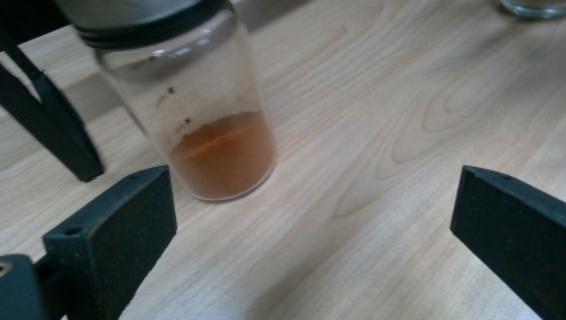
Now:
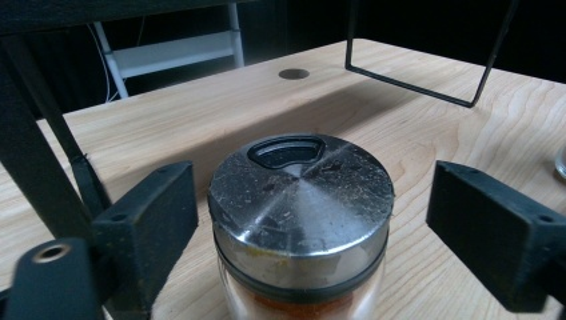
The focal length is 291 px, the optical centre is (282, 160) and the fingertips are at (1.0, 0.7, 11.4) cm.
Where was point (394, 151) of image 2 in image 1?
[339, 17]
